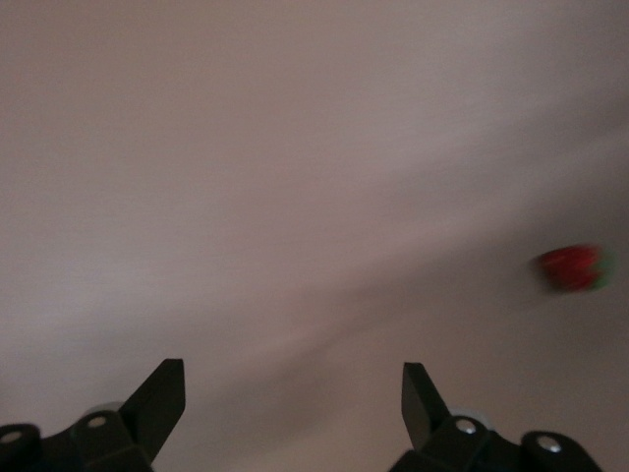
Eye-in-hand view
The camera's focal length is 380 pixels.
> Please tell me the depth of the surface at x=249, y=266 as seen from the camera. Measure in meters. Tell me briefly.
Estimated at 0.266 m.
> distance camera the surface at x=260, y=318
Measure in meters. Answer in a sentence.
I'd say 0.267 m.
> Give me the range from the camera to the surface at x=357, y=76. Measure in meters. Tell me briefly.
Estimated at 0.262 m.
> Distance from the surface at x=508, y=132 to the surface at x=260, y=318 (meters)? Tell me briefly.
Roughly 0.215 m in a straight line.
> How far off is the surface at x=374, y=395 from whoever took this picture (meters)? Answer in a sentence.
The camera is 0.267 m from the surface at x=374, y=395.
